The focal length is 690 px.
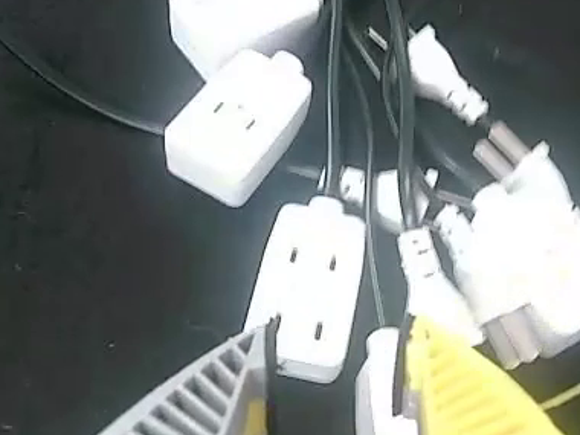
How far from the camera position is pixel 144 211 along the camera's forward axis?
0.765 ft

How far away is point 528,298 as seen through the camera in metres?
0.204

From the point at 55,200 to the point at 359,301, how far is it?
0.103 m

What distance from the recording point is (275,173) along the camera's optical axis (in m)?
0.245

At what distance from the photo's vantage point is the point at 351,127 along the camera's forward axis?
0.843ft

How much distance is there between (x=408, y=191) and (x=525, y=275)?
0.047 metres

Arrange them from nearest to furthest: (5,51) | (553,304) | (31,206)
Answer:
(553,304), (31,206), (5,51)

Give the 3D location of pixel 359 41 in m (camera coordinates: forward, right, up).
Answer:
(0.276, 0.028, 0.070)

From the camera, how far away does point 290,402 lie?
0.207 metres

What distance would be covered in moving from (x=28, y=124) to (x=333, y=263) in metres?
0.116

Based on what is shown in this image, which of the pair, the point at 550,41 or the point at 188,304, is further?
the point at 550,41

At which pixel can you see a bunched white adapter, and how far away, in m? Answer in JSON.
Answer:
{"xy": [544, 273], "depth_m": 0.208}

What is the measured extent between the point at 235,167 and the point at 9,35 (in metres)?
0.109

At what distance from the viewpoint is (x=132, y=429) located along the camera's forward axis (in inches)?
3.89

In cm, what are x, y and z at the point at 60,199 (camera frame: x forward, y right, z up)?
(23.2, -7.4, 0.6)

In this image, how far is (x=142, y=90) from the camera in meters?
0.257

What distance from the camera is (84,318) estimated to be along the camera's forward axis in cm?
21.4

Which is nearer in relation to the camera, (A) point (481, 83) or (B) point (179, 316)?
(B) point (179, 316)

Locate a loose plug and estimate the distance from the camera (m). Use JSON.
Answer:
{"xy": [437, 75], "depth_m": 0.263}
